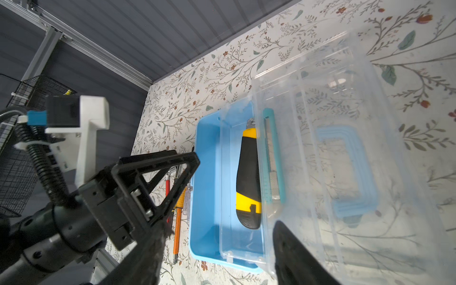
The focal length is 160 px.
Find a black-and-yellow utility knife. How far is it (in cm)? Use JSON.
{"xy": [247, 180], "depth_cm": 24.1}
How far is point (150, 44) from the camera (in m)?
0.648
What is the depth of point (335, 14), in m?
0.328
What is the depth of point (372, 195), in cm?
21.9
